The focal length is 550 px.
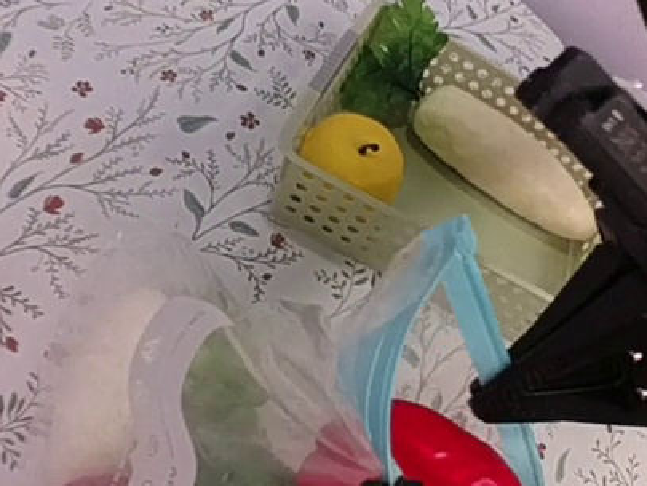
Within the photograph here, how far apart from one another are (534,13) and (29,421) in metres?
0.821

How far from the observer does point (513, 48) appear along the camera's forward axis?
626mm

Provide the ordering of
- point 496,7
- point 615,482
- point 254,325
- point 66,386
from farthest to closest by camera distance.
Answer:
point 496,7
point 615,482
point 254,325
point 66,386

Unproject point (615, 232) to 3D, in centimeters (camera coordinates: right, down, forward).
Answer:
(10.8, -0.3, 18.2)

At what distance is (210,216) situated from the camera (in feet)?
1.274

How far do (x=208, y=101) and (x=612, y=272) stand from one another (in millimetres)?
352

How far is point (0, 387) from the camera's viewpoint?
29.0cm

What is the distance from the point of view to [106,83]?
41.1cm

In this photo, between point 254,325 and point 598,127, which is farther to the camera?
point 254,325

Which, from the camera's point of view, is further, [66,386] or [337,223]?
[337,223]

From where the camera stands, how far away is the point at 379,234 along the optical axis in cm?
36.3

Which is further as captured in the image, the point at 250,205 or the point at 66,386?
the point at 250,205

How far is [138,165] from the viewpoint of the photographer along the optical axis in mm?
388

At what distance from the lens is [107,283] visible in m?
0.342

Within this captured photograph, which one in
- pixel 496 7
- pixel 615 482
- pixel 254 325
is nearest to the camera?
pixel 254 325

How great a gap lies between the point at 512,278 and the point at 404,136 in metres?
0.187

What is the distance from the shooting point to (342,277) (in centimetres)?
40.0

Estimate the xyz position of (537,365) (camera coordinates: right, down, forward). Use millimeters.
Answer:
(74, 44, 178)

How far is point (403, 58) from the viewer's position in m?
0.446

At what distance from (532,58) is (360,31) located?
1.081ft

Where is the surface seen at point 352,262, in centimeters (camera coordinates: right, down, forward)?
(2.1, 1.5, 40.7)

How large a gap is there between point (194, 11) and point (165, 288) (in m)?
0.278

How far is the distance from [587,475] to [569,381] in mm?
264
